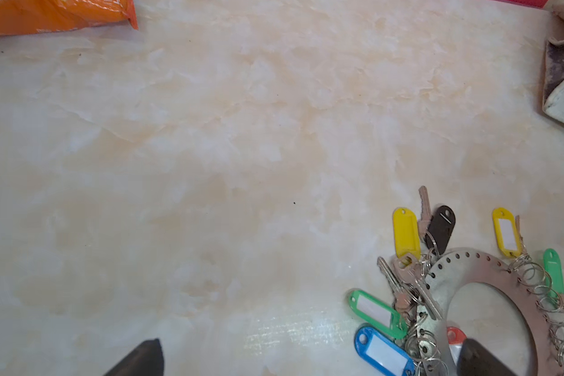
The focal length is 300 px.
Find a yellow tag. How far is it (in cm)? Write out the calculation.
Position in the image: (407, 239)
Endpoints: (404, 208), (408, 252)
Span in pixels = sqrt((408 - 404)**2 + (252 - 208)**2) = 44 px
Physical span ~ 3.8 cm
Depth = focal length * physical span / span in pixels = 300 * 3.8 / 44 = 25.9 cm
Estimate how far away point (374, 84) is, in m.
0.34
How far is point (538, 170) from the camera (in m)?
0.35
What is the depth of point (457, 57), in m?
0.39
